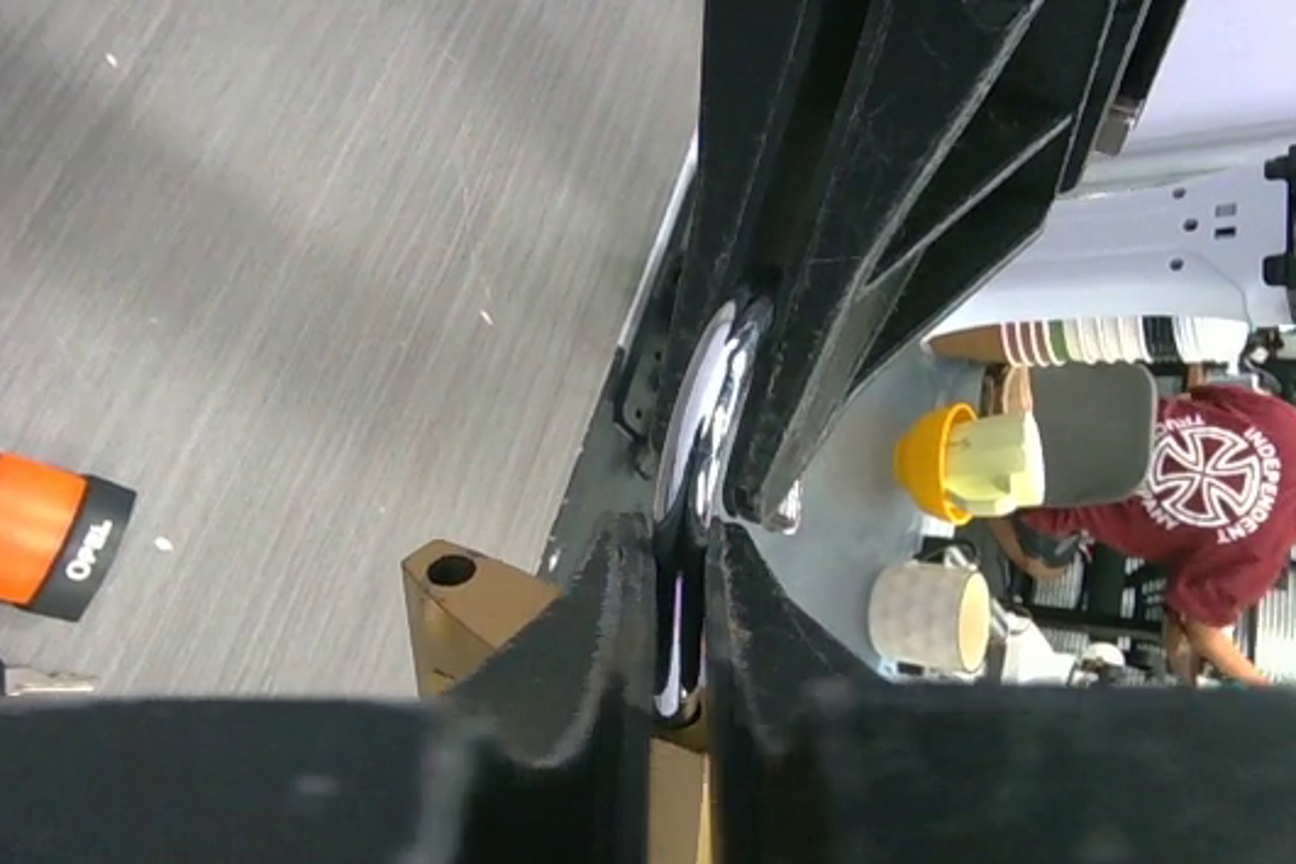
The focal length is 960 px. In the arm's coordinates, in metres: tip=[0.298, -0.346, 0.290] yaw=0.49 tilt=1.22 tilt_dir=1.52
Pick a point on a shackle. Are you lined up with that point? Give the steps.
Shackle: pixel (677, 574)
Spot straight below the gripper: (16, 494)
Error right in the image ≈ -0.018 m (measured parallel to the ground, though from here the point appears right of the landing spot)
Error up in the image ≈ -0.005 m
Image right, in the arm's axes = (cos(yaw), sin(yaw)) = (cos(0.49), sin(0.49)) = (0.882, 0.471)
Image up, in the arm's axes = (-sin(yaw), cos(yaw)) = (-0.471, 0.882)
Move = error right * image right + error up * image up = -0.018 * (0.882, 0.471) + (-0.005) * (-0.471, 0.882) = (-0.014, -0.013) m
Target = tip + move = (0.298, -0.346) + (-0.014, -0.013) = (0.284, -0.359) m
Distance to move = sqrt((-0.014)^2 + (-0.013)^2) = 0.019 m
Lined up (within 0.02 m)? 0.019 < 0.02, so yes
